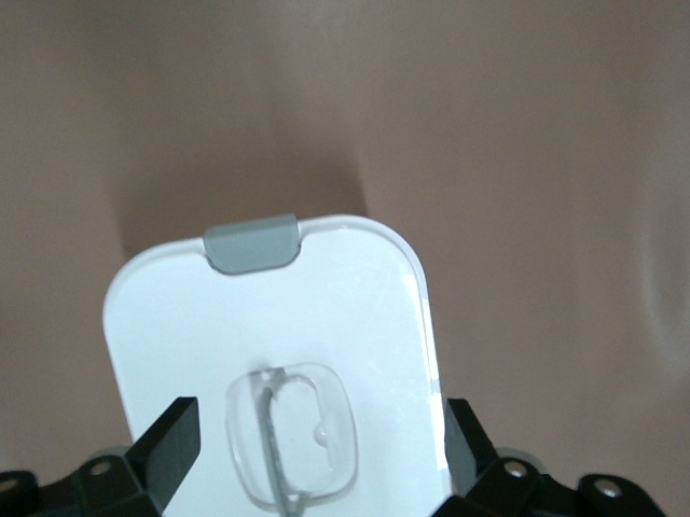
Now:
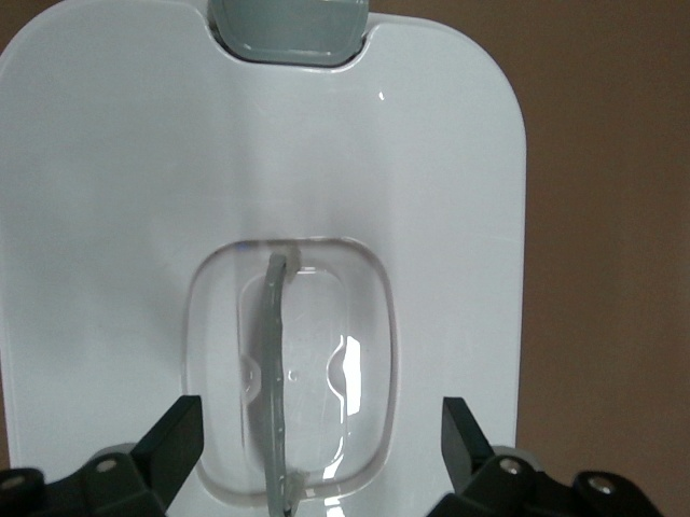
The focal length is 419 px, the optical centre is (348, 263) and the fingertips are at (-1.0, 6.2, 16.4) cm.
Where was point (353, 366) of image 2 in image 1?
[328, 430]
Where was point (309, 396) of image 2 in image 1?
[304, 451]
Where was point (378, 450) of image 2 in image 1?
[354, 473]
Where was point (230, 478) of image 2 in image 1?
[265, 497]
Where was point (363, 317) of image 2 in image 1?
[330, 402]
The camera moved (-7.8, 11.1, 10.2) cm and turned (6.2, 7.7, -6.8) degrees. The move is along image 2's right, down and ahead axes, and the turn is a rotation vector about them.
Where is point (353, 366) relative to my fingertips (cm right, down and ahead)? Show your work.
Match in image 1: (328, 430)
Lens distortion: small
Without the rotation = (328, 430) rotated by (-6.2, -7.7, 6.8) degrees = (244, 482)
Disparity in y = 482 − 366 = 116 px
Pixels from centre = 482 − 263 = 219 px
Depth = (focal length × move down − pixels from centre × move ahead) ÷ disparity = (419 × 11.1 − 219 × 10.2) ÷ 116 = (4650.9 − 2233.8) ÷ 116 = 2417.1 ÷ 116 = 20.8 cm
Right of the camera = (x − centre x) × depth ÷ focal length = (353 − 348) × 20.8 ÷ 419 = 0.2 cm
Down from the camera = (y − centre y) × depth ÷ focal length = (366 − 263) × 20.8 ÷ 419 = 5.1 cm
From the fingertips = (right, down, depth) − fingertips = (0.2, 5.1, 20.8) − (-1.0, 6.2, 16.4) = (1.2, -1.1, 4.4) cm
Between the fingers? no
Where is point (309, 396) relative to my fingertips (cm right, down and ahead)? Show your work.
Match in image 1: (304, 451)
Lens distortion: small
Without the rotation = (304, 451) rotated by (-6.2, -7.7, 6.8) degrees = (215, 504)
Disparity in y = 504 − 396 = 108 px
Pixels from centre = 504 − 263 = 241 px
Depth = (focal length × move down − pixels from centre × move ahead) ÷ disparity = (419 × 11.1 − 241 × 10.2) ÷ 108 = (4650.9 − 2458.2) ÷ 108 = 2192.7 ÷ 108 = 20.3 cm
Right of the camera = (x − centre x) × depth ÷ focal length = (309 − 348) × 20.3 ÷ 419 = -1.9 cm
Down from the camera = (y − centre y) × depth ÷ focal length = (396 − 263) × 20.3 ÷ 419 = 6.4 cm
From the fingertips = (right, down, depth) − fingertips = (-1.9, 6.4, 20.3) − (-1.0, 6.2, 16.4) = (-0.9, 0.2, 3.9) cm
Between the fingers? no
